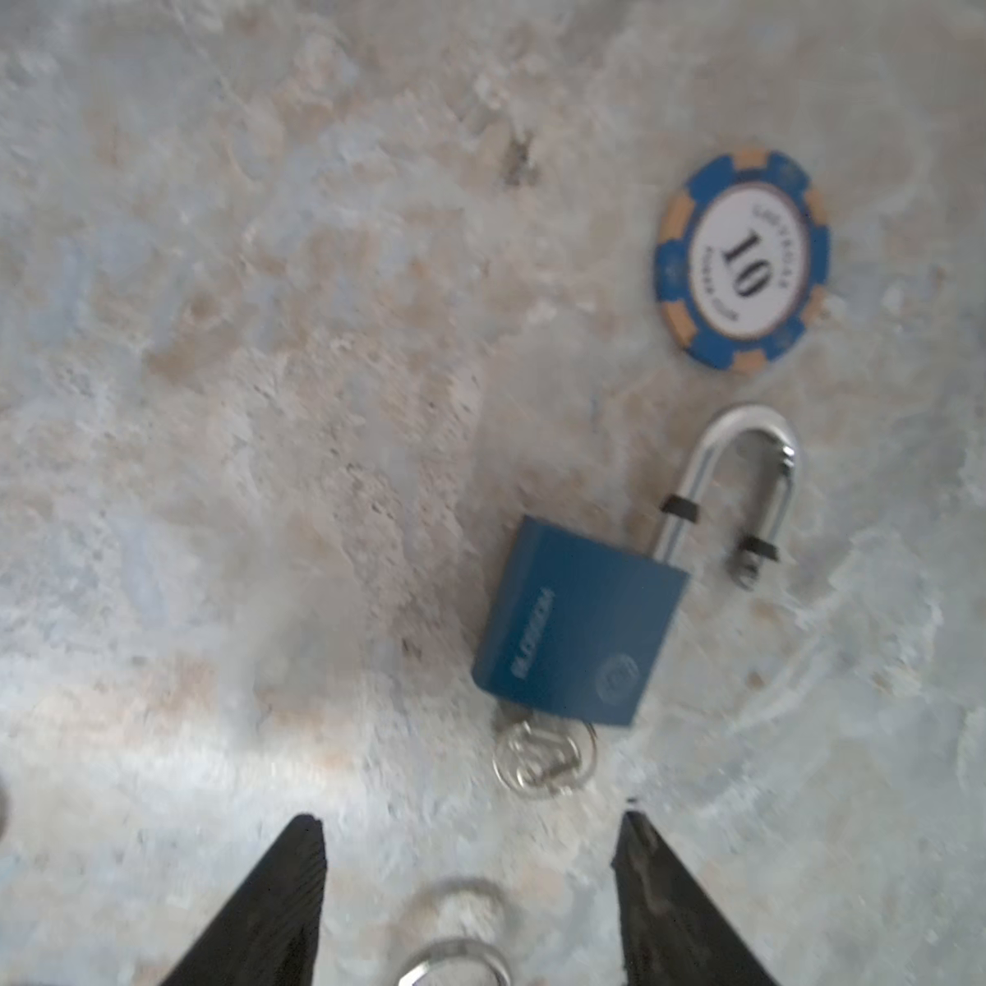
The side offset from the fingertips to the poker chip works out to 6 centimetres to the right.
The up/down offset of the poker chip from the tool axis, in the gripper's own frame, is 9 centimetres up.
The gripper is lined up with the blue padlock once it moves 3 centimetres to the right and 3 centimetres up.
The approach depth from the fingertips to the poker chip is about 7 centimetres.
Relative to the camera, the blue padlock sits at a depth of 11 centimetres.
